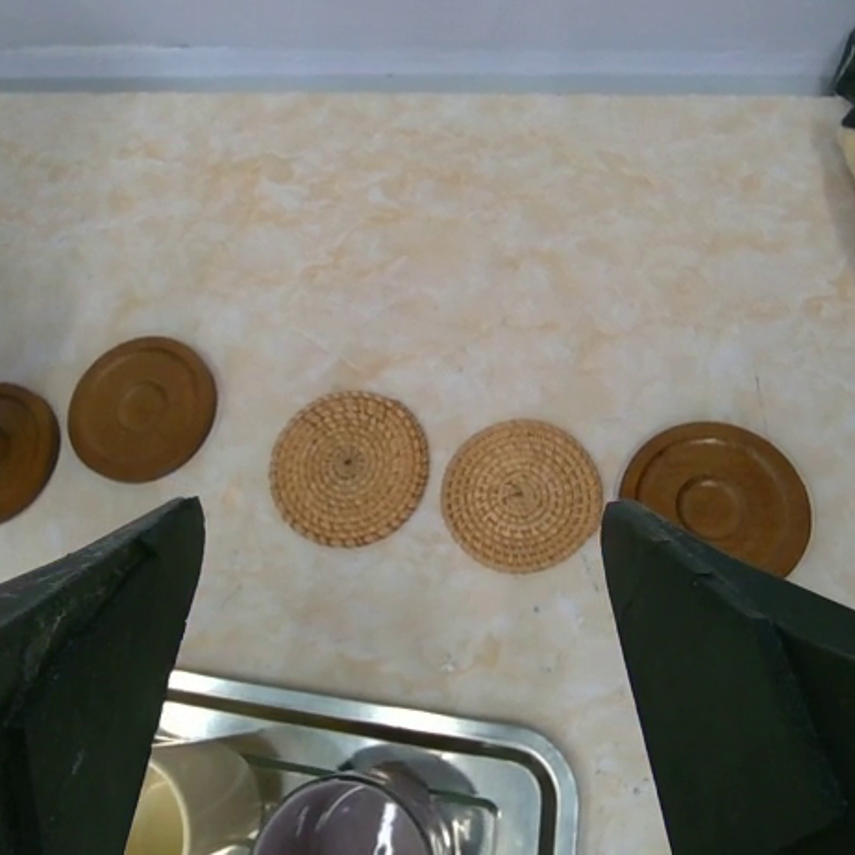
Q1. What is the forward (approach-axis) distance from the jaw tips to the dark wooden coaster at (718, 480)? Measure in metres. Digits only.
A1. 0.170

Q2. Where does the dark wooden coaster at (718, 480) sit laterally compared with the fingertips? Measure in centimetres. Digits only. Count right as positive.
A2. 18.5

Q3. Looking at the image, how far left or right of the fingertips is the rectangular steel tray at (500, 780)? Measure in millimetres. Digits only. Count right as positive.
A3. 49

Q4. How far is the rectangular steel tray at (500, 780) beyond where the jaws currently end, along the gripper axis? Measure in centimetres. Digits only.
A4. 2.3

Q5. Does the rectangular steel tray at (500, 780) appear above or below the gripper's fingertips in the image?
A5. below

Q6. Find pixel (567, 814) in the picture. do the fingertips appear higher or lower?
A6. higher

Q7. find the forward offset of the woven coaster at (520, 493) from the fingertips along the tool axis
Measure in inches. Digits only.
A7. 6.9

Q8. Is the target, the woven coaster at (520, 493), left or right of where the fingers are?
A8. right

